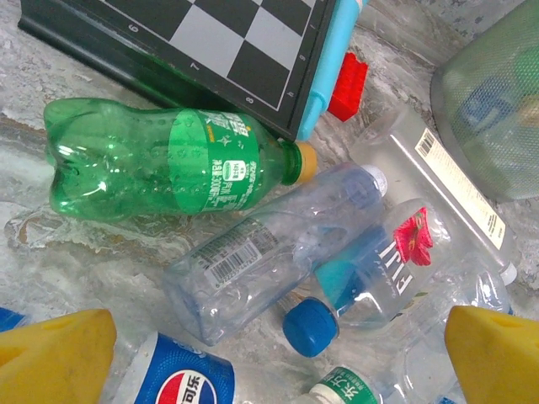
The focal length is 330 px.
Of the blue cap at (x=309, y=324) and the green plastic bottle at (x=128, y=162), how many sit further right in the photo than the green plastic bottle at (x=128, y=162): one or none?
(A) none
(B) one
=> (B)
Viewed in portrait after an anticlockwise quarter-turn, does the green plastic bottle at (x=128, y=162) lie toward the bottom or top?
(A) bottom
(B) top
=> (A)
